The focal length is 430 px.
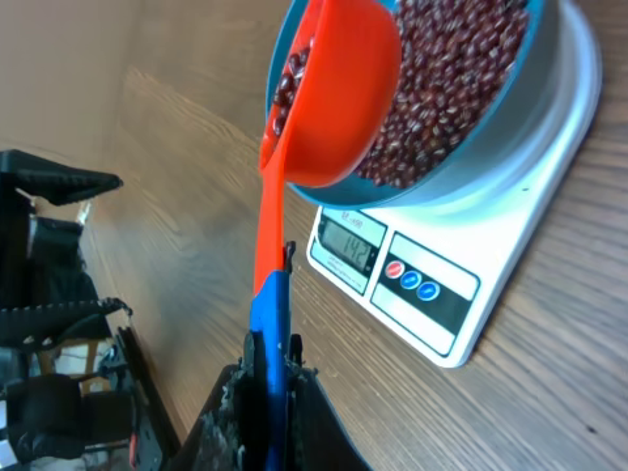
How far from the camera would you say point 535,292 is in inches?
9.52

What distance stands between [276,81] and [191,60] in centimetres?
41.5

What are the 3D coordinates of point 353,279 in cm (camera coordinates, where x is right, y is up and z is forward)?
(2.9, -3.2, 31.5)

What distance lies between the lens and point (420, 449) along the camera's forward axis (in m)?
0.277

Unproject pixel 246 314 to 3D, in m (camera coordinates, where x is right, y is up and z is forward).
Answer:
(-0.070, -0.081, 0.433)

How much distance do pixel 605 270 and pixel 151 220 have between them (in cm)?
59.0

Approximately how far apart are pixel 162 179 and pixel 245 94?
22.4cm

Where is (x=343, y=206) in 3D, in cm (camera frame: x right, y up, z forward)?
(1.4, 1.5, 21.4)

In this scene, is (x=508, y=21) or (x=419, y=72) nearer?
(x=508, y=21)

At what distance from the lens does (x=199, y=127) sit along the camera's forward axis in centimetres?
56.9

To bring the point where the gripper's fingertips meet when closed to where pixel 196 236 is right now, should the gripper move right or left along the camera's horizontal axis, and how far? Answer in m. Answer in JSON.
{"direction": "left", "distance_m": 0.143}

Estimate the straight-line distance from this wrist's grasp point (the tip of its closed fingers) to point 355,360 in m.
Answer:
0.242

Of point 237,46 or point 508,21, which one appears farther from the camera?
point 237,46

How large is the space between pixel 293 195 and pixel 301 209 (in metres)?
0.020

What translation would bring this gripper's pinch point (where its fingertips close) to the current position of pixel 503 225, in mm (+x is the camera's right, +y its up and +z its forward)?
(109, 40, 142)

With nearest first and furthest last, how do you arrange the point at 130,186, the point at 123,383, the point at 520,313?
the point at 520,313
the point at 123,383
the point at 130,186

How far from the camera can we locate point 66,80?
0.817 meters

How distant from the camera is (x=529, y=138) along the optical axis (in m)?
0.211

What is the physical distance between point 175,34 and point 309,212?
0.483 metres

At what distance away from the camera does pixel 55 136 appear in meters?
0.851

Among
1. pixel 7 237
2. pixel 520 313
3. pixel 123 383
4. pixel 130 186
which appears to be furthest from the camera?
pixel 130 186

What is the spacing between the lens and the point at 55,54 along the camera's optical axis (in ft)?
2.572

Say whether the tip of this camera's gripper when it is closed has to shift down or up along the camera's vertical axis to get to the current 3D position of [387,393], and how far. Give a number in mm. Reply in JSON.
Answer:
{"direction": "down", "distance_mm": 76}

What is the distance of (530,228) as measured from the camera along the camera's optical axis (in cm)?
23.4

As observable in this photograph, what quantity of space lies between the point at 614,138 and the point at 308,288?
0.236m

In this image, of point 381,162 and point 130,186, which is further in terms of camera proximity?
point 130,186

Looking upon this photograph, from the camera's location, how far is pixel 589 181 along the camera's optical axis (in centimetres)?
23.0
